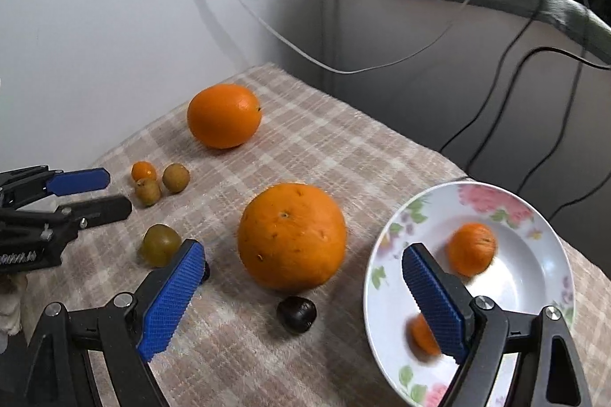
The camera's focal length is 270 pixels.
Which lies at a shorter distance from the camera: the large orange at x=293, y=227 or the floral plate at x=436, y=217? the large orange
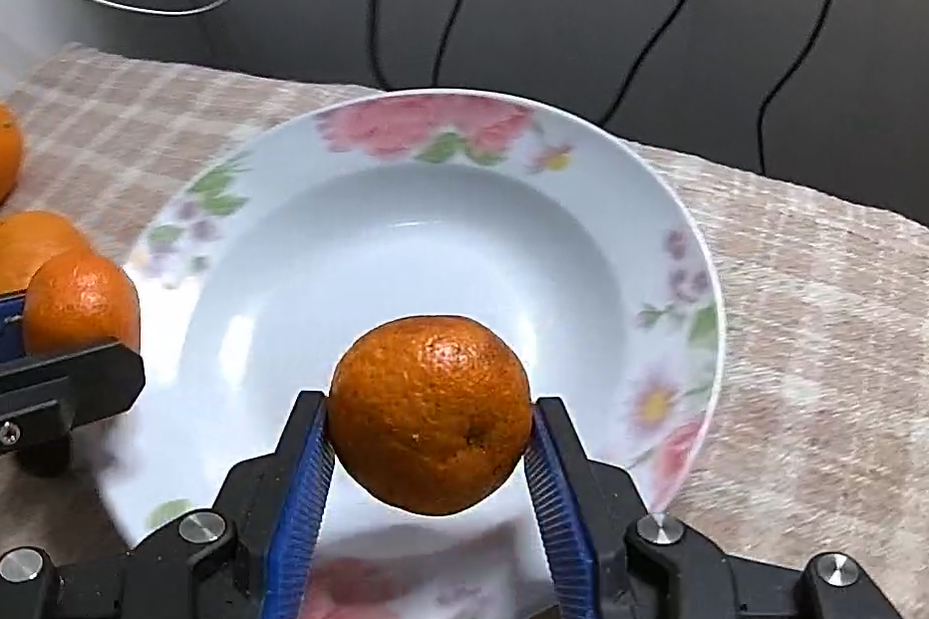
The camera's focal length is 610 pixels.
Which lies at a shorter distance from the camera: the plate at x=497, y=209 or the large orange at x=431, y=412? the large orange
